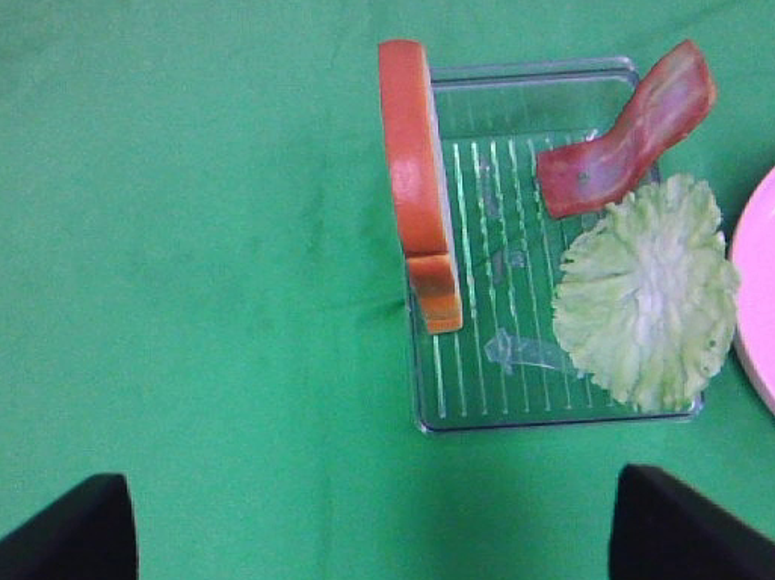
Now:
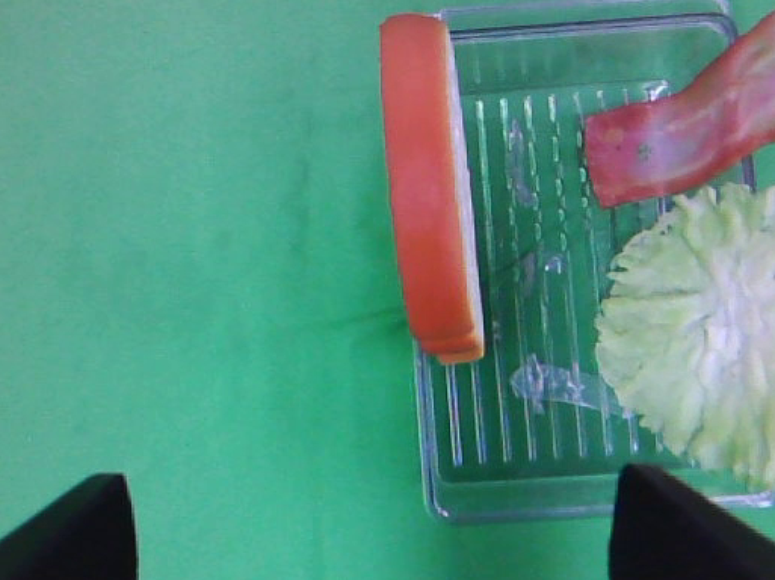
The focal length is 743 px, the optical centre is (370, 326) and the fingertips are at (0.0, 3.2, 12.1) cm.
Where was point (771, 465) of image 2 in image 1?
[689, 384]
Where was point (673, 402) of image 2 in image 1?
[616, 362]
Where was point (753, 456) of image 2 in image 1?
[677, 384]
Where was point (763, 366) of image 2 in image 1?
[677, 311]
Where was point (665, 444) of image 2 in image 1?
[613, 397]
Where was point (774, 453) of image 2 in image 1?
[690, 374]
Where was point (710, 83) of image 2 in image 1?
[625, 119]
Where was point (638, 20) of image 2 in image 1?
[568, 76]
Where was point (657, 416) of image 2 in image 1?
[605, 374]
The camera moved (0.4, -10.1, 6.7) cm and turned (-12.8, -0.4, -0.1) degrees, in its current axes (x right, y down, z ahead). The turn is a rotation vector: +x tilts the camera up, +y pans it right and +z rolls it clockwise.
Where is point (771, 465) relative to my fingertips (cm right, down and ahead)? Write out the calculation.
Match in image 1: (689, 384)
Lens distortion: small
Corrected for the turn = (689, 384) rotated by (12.8, 0.4, 0.1) degrees = (698, 218)
Shift in y = 218 - 465 = -247 px
Pixels from centre = 218 - 326 = -108 px
Depth = (focal length · move down - pixels from centre · move ahead) / shift = (743 · (-10.1) - (-108) · 6.7) / (-247) = (-7504.3 - (-723.6)) / (-247) = -6780.7 / (-247) = 27.5 cm
Right of the camera ≈ 14.7 cm
Down from the camera ≈ 5.1 cm
From the fingertips = (right, down, depth) - fingertips = (14.7, 5.1, 27.5) - (0.0, 3.2, 12.1) = (14.7, 1.9, 15.4) cm
Between the fingers? no
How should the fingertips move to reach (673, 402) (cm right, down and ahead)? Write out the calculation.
Match in image 1: (616, 362)
Lens distortion: small
Corrected for the turn = (616, 362) rotated by (12.8, 0.4, 0.1) degrees = (625, 195)
Shift in y = 195 - 402 = -207 px
Pixels from centre = 195 - 326 = -131 px
Depth = (focal length · move down - pixels from centre · move ahead) / shift = (743 · (-10.1) - (-131) · 6.7) / (-207) = (-7504.3 - (-877.7)) / (-207) = -6626.6 / (-207) = 32.0 cm
Right of the camera ≈ 12.9 cm
Down from the camera ≈ 3.2 cm
From the fingertips = (right, down, depth) - fingertips = (12.9, 3.2, 32.0) - (0.0, 3.2, 12.1) = (12.9, 0.0, 19.9) cm
Between the fingers? no
